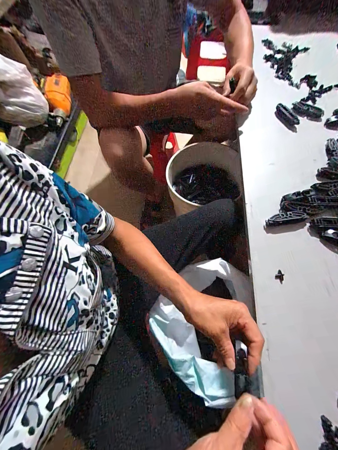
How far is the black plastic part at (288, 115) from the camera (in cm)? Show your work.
Edges: (276, 106), (296, 126)
Actual size ≈ 7.5 cm
Size in the image = √((296 − 276)² + (126 − 106)²) = 28 px
Focal length ≈ 180 px
Depth = focal length × actual size ÷ size in the image = 180 × 7.5 ÷ 28 = 48.2 cm
